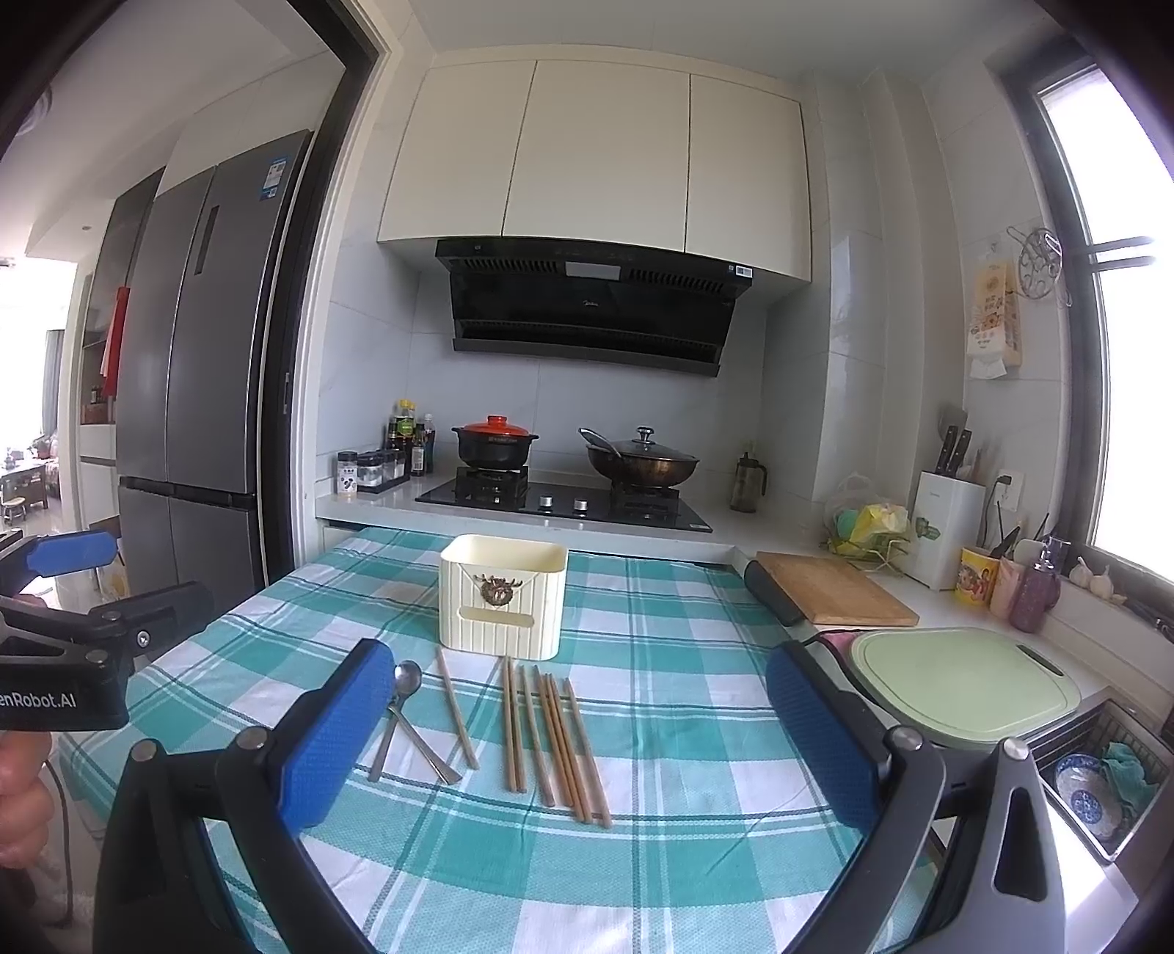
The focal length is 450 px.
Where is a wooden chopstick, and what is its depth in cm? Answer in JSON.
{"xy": [605, 813], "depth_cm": 31.8}
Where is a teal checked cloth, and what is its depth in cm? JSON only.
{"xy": [723, 849], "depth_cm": 27.6}
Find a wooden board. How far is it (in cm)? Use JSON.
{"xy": [833, 594], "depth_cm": 65.3}
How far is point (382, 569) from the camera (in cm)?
79.0
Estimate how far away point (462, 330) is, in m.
1.376
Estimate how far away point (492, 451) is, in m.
1.216
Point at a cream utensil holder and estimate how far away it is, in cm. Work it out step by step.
Location: (503, 591)
Edges: (439, 590), (563, 604)
Size in pixels = sqrt((563 - 439)^2 + (604 - 590)^2) = 125 px
Real size: about 15.8 cm
Depth = focal length * real size / size in pixels = 450 * 15.8 / 125 = 56.9 cm
